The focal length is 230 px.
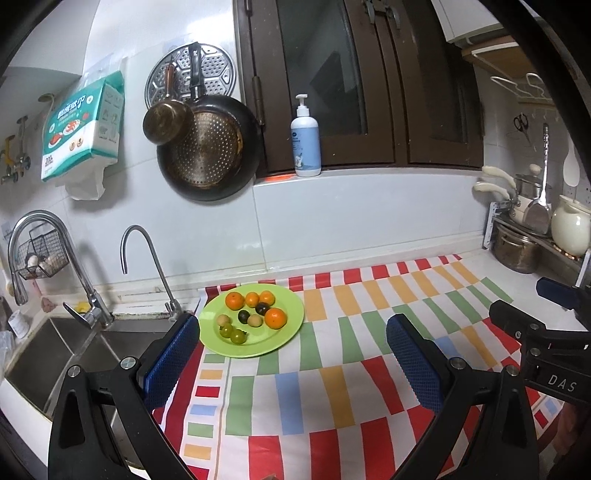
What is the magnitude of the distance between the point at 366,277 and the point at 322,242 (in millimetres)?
139

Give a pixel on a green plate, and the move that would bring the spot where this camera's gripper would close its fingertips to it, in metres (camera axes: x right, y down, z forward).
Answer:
(292, 325), offset (-0.001, 0.101, 0.269)

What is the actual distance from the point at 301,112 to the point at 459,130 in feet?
1.709

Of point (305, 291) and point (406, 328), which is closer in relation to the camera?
point (406, 328)

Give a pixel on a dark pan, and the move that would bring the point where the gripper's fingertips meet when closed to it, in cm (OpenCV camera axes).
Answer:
[207,151], offset (-16.2, -22.2, 24.9)

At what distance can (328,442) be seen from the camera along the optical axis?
20.7cm

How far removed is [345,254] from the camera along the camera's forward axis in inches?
21.69

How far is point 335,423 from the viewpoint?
9.14 inches

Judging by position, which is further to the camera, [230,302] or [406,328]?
[230,302]

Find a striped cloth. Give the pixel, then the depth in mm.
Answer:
[332, 388], 286 mm

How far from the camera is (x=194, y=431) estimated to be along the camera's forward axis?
8.72 inches

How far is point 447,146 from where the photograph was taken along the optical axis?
20.19 inches

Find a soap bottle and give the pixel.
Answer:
(306, 140)

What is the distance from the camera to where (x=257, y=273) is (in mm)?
537

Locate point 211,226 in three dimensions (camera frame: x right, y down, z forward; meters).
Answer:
(-0.184, -0.056, 0.489)

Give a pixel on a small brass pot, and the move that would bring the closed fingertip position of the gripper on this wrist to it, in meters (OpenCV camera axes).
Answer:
(166,124), offset (-0.218, -0.253, 0.172)

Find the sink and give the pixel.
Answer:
(55, 355)

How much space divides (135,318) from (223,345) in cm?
32.3

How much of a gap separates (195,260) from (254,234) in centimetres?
16.4

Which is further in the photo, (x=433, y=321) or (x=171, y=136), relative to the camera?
(x=433, y=321)

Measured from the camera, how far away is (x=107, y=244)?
1.546ft

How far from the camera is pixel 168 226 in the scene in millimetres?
475

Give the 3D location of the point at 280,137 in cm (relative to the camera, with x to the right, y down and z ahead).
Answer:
(-2.9, -26.4, 48.4)
